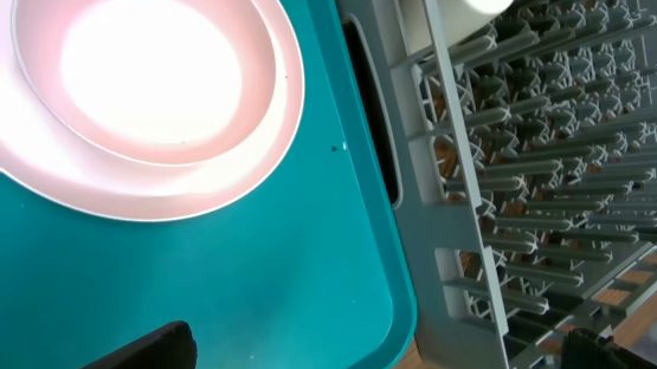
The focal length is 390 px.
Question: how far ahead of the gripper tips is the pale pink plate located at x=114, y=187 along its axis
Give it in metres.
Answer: Along the tool axis, the pale pink plate located at x=114, y=187 sits beyond the tool tip by 0.139 m.

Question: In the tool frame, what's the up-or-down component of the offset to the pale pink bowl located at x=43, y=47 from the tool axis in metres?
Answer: The up/down move of the end effector in its own frame that lines it up with the pale pink bowl located at x=43, y=47 is 0.058 m up.

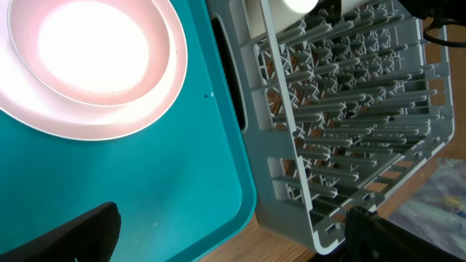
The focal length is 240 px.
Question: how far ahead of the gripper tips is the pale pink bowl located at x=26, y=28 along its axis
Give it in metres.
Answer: Along the tool axis, the pale pink bowl located at x=26, y=28 sits beyond the tool tip by 0.158 m.

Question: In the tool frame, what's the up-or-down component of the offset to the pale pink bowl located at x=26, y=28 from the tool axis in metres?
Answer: The up/down move of the end effector in its own frame that lines it up with the pale pink bowl located at x=26, y=28 is 0.062 m up.

